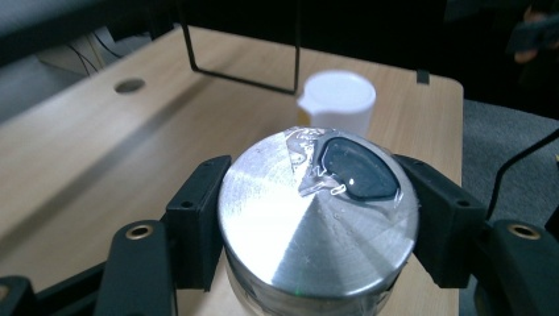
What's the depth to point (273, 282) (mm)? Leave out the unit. 67
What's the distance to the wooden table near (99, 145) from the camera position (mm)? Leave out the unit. 514
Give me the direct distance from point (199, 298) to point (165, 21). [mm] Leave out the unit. 1562
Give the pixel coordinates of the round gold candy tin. round gold candy tin not visible
